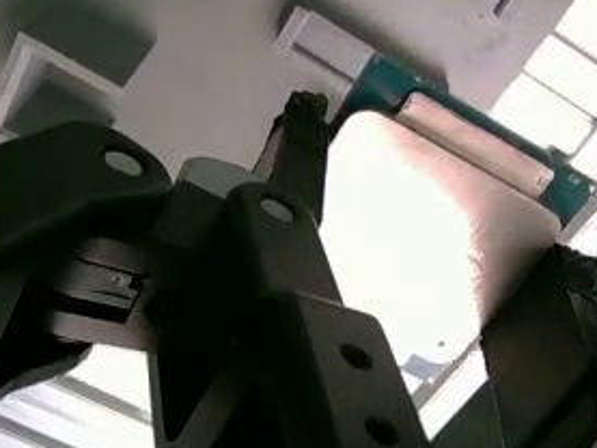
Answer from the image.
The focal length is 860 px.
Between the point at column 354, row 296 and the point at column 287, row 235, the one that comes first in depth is the point at column 287, row 235.
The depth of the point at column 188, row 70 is 29.7 centimetres.
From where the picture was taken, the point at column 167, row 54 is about 29.5 centimetres away.
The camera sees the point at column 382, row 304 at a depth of 15.2 centimetres.
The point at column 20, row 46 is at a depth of 25.6 centimetres.
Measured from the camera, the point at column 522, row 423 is 13.1 centimetres away.
